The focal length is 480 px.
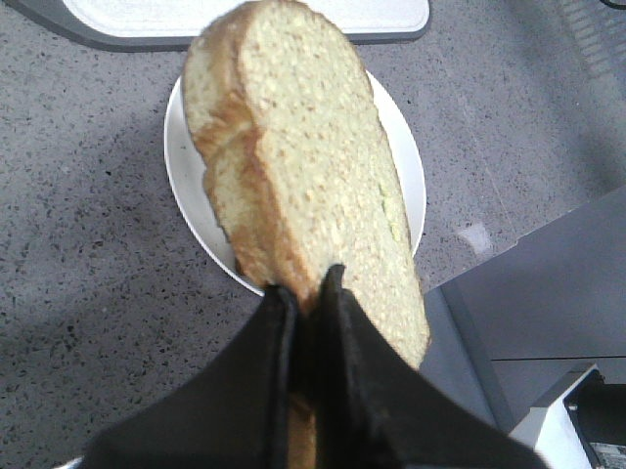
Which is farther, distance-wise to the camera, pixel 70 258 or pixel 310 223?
pixel 70 258

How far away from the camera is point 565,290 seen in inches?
45.54

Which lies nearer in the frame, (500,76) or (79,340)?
(79,340)

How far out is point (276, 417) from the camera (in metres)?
0.070

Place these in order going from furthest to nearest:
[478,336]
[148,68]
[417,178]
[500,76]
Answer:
[478,336], [500,76], [417,178], [148,68]

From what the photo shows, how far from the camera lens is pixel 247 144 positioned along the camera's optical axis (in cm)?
11.4

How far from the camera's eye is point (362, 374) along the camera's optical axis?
79 millimetres

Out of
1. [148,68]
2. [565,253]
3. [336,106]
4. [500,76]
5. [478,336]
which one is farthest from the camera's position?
[478,336]

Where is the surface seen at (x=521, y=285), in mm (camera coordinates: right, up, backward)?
(537, -189, -1247)

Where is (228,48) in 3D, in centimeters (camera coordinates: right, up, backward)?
(-2.0, 3.9, -11.4)

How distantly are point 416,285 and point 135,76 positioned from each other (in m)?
0.200

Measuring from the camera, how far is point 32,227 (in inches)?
8.93

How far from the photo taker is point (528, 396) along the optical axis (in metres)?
1.342

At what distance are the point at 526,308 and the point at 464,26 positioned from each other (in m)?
0.989

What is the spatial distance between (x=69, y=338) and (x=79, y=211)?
6.1 cm

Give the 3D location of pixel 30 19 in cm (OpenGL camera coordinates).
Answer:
(-14.8, 10.1, -25.3)

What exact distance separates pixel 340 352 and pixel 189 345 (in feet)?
0.582

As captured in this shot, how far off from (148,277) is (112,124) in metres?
0.085

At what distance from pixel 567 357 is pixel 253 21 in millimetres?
1333

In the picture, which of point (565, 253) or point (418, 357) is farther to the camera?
point (565, 253)

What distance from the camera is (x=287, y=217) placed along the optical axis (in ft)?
0.374

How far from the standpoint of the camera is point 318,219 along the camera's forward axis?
0.125 metres

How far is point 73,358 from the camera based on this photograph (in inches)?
8.69
